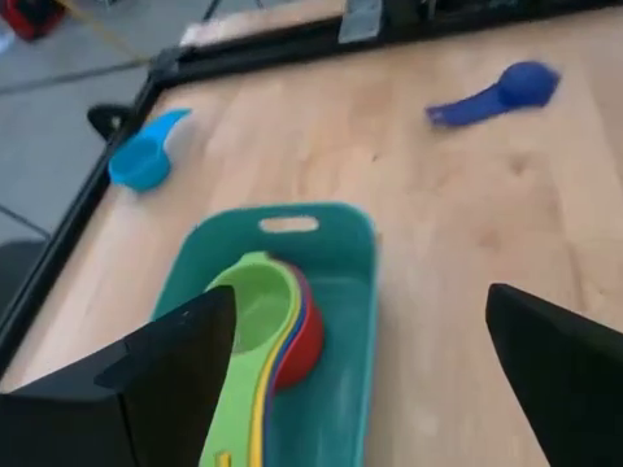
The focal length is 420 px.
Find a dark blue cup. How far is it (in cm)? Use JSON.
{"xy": [497, 96], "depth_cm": 40.6}
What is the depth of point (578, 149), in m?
0.35
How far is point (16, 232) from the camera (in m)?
1.93
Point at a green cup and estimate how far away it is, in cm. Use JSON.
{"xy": [247, 311], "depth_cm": 30.7}
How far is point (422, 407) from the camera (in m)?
0.27
